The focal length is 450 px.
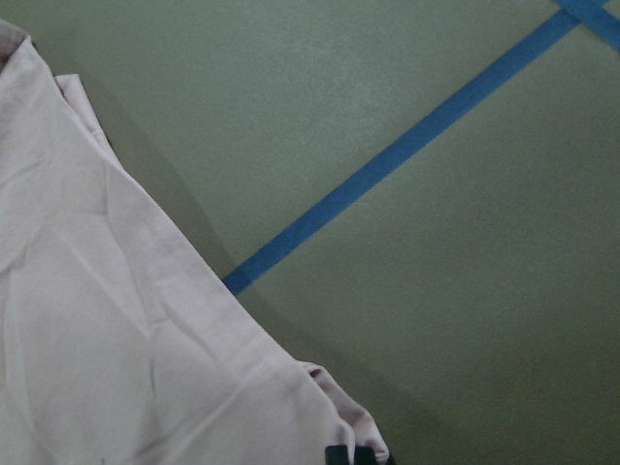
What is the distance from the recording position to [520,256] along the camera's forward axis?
166 millimetres

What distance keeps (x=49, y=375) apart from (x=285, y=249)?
0.119m

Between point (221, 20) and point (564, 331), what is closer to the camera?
point (564, 331)

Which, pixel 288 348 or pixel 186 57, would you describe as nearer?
pixel 288 348

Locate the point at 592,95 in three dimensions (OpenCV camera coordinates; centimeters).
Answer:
(11.0, -5.3, 17.3)

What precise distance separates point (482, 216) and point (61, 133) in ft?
0.680

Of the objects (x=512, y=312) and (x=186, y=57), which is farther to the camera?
(x=186, y=57)

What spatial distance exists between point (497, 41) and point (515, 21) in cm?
1.1

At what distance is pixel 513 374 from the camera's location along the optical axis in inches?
6.19

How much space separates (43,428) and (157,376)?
0.064 meters

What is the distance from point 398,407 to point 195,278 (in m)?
0.094

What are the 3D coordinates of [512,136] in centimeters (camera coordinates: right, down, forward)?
(8.1, -3.8, 17.8)

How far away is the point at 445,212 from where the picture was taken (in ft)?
0.582

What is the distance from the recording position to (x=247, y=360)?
0.169 m

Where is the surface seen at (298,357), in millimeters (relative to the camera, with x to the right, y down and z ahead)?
(-5, 49, 177)

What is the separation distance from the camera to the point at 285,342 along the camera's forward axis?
181 mm

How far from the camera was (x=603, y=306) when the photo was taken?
15.5cm

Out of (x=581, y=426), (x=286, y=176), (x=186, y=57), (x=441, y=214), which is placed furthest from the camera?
(x=186, y=57)

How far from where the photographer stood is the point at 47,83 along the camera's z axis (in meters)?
0.244

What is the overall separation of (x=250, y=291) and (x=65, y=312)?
3.42 inches

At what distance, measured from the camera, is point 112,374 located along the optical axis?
0.189 meters

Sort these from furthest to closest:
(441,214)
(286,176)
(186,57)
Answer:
(186,57)
(286,176)
(441,214)

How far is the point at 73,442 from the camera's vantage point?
0.624 ft
